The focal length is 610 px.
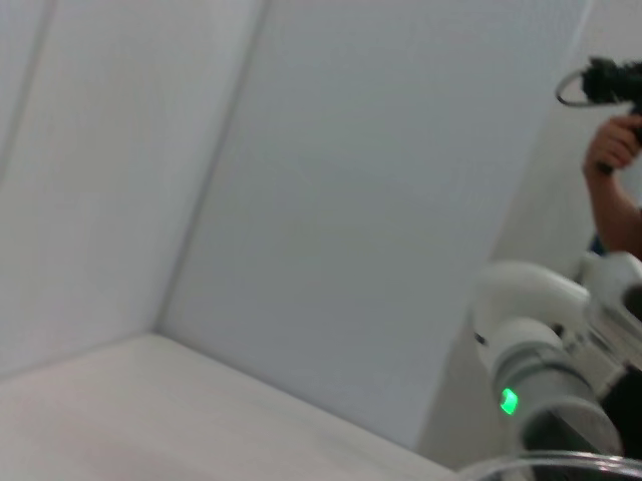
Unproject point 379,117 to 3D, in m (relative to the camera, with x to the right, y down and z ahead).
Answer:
(0.082, -0.158, 0.767)

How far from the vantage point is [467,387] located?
120.0 centimetres

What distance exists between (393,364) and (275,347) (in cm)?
15.6

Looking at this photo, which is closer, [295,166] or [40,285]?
[40,285]

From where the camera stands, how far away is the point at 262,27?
79.9 centimetres

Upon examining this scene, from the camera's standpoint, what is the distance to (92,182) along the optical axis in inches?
23.63

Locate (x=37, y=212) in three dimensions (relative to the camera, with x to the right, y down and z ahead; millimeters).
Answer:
(-242, -26, 539)

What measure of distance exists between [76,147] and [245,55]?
32.0 cm

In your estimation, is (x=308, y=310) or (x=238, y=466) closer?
(x=238, y=466)

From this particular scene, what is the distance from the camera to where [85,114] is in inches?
21.84

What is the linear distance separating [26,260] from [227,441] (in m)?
0.26

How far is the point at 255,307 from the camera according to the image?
0.81m

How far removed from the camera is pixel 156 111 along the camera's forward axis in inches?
26.14

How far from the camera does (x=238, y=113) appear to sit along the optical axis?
80.9 centimetres

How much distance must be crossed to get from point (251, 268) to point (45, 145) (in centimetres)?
34.6

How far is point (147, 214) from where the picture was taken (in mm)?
727

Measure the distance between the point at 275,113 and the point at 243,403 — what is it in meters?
0.37

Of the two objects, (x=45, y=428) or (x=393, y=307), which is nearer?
(x=45, y=428)

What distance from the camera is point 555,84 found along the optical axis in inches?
28.31

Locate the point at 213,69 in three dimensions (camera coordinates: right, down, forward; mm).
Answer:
(-123, -212, 748)

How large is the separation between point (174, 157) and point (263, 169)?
12.2 centimetres
